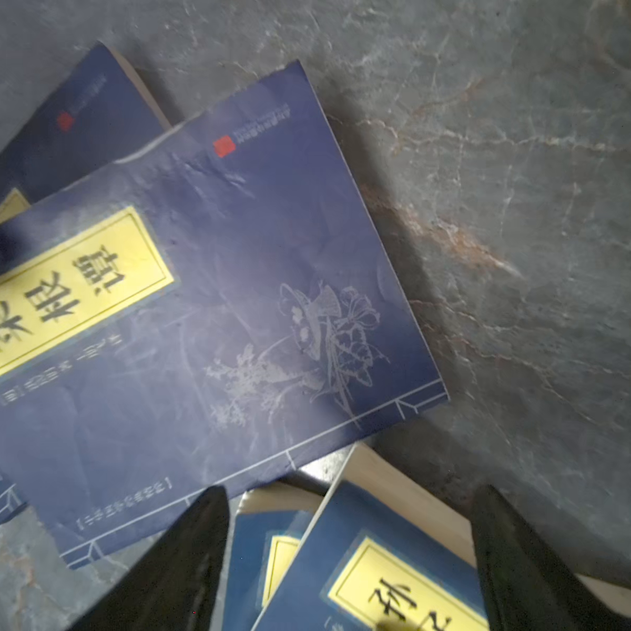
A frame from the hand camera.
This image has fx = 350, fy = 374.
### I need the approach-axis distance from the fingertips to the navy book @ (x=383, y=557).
0.9 centimeters.

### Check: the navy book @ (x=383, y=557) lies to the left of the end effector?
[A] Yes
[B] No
[B]

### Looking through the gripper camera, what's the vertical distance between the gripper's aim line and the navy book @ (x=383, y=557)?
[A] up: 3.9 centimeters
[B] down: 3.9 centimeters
[B]

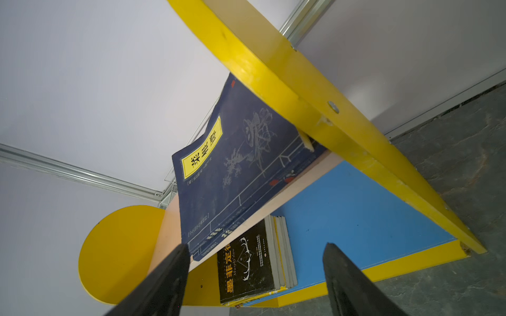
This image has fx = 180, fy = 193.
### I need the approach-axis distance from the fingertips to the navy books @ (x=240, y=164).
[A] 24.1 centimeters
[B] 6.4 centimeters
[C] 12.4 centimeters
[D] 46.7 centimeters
[B]

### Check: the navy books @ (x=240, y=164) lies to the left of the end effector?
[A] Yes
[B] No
[A]

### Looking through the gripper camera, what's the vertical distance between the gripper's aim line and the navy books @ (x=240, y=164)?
Up: 1.4 centimeters.

